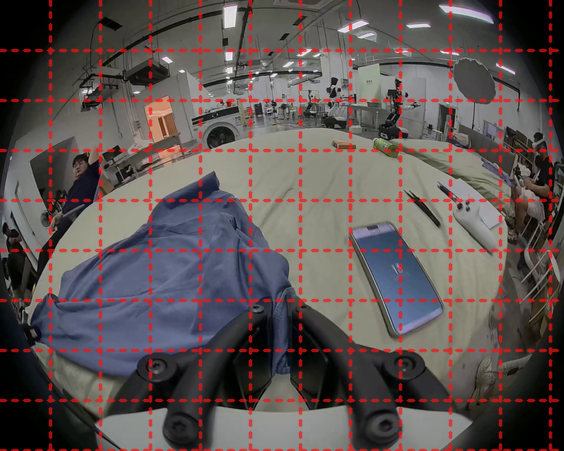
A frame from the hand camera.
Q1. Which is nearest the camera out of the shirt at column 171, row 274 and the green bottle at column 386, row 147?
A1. shirt

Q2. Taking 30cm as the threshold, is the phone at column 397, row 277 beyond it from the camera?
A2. No

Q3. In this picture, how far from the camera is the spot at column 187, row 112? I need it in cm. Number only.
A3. 471.6

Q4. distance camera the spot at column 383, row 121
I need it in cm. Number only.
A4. 359.0

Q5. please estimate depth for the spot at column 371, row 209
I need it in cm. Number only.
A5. 26.5

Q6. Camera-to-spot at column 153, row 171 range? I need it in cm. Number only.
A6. 79.8

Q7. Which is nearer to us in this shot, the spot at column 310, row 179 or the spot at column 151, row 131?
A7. spot at column 310, row 179

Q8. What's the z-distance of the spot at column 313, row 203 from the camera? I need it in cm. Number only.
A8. 29.8

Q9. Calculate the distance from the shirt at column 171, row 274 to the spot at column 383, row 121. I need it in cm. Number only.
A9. 546.8

